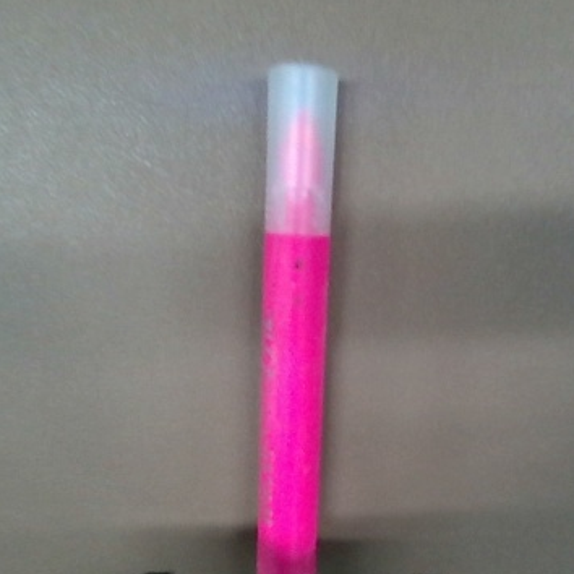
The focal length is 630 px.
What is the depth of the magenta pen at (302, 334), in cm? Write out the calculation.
Real span ~ 1.6 cm
Edges: (262, 334), (327, 335)
Span in pixels = sqrt((327 - 262)**2 + (335 - 334)**2) = 65 px
Distance from the camera = focal length * real span / span in pixels = 630 * 1.6 / 65 = 15.5 cm
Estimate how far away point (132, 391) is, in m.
0.165
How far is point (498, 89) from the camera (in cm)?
14.4
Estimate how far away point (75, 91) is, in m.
0.145
